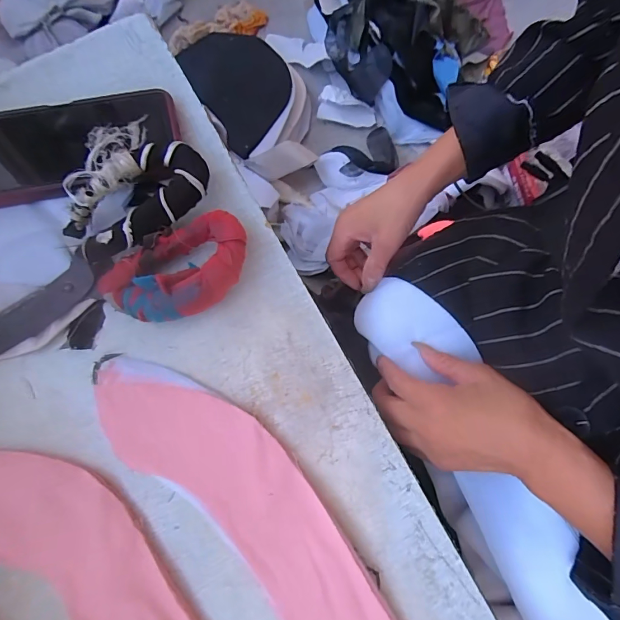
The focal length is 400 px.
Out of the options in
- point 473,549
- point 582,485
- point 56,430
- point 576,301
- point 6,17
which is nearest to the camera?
point 576,301

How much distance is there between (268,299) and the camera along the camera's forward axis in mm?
306

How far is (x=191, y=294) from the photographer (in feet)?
0.905

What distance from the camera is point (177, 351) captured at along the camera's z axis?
298 mm

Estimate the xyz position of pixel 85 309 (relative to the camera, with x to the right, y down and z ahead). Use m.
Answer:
(-0.171, -0.001, 0.301)

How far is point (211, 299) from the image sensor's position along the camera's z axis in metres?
0.285

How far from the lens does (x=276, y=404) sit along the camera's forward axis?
29.1 centimetres

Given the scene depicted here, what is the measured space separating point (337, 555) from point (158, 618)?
121mm

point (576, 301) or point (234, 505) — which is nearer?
point (576, 301)

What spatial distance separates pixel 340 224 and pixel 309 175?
1.448 feet

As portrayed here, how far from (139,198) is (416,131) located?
0.625m

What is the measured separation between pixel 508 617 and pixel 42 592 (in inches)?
13.74

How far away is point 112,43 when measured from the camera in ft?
1.164

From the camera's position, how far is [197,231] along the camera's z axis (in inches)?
11.48

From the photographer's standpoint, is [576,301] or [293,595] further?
[293,595]

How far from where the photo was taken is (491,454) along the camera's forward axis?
0.276m

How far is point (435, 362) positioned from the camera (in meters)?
0.320

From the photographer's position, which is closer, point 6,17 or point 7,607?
point 7,607

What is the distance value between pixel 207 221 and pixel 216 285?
0.050 metres

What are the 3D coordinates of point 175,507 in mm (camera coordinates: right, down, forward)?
(-95, 140, 279)

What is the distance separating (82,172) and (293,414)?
9.20 inches

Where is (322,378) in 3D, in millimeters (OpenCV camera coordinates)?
(9, 51, 294)

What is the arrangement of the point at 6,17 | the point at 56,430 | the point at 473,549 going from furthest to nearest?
the point at 6,17
the point at 473,549
the point at 56,430
